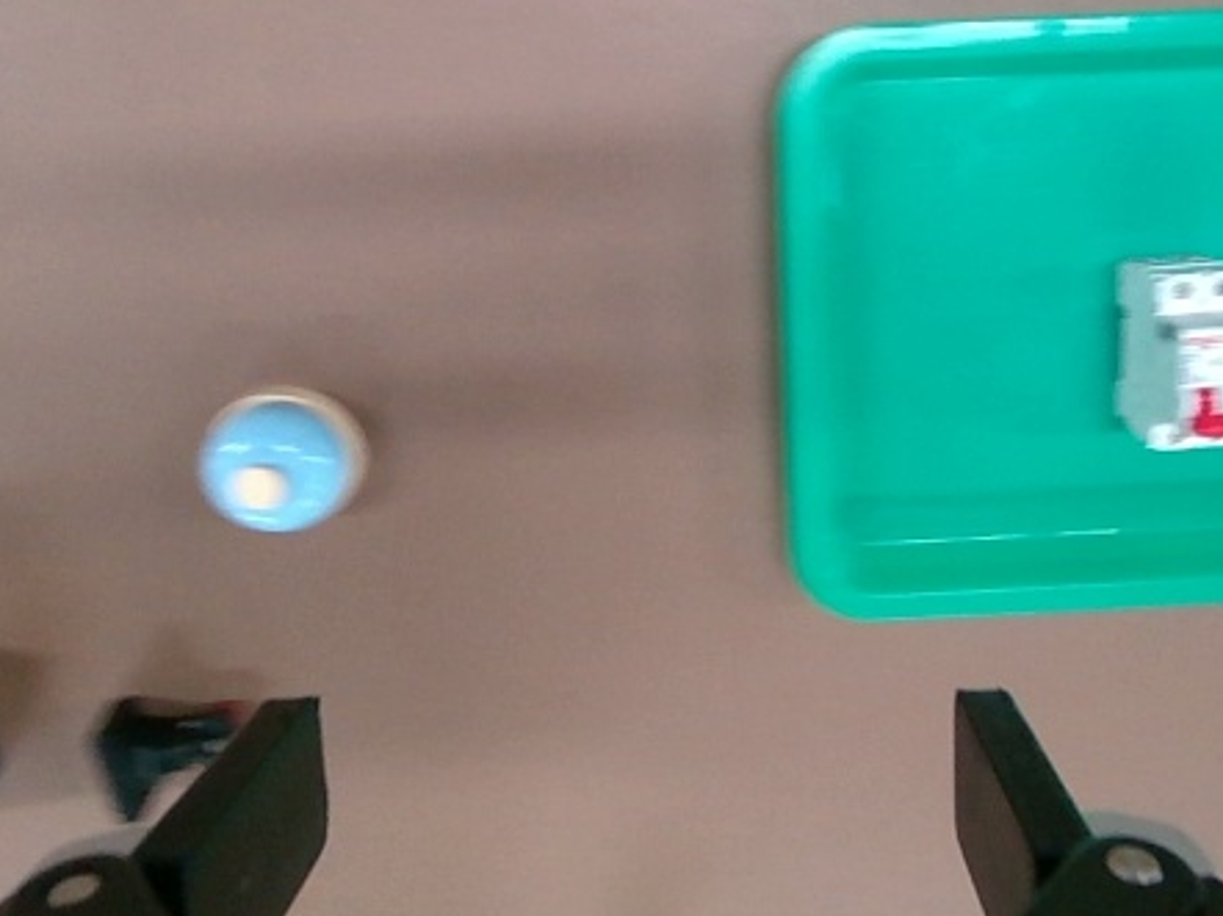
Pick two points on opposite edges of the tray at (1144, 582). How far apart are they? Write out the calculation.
Actual size: about 26.7 cm
Opposite edges: (1174, 12), (1201, 600)
Size in pixels = sqrt((1201 - 1174)^2 + (600 - 12)^2) = 589 px
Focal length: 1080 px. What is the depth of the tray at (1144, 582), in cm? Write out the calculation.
Depth = focal length * actual size / size in pixels = 1080 * 26.7 / 589 = 49.0 cm
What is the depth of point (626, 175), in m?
0.465
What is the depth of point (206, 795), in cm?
12.1
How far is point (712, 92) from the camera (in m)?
0.456
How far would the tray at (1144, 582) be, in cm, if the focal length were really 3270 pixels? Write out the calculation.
Depth = focal length * actual size / size in pixels = 3270 * 26.7 / 589 = 148.2 cm
